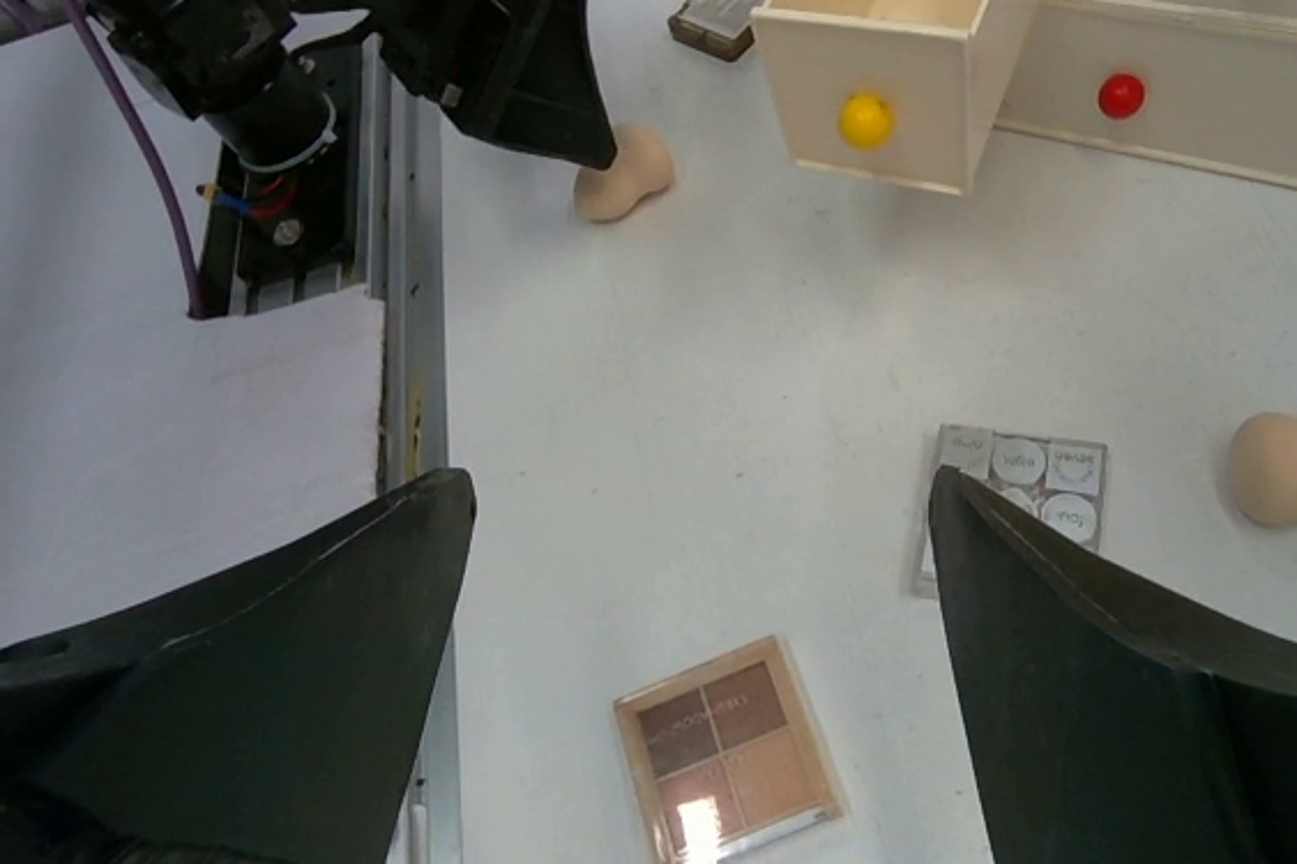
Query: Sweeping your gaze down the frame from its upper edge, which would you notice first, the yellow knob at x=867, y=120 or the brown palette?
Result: the yellow knob
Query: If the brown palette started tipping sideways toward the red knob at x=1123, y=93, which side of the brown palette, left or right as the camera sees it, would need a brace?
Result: right
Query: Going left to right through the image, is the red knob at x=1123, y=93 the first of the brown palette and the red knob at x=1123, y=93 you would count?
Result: no
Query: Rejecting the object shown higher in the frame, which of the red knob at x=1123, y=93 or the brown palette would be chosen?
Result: the brown palette
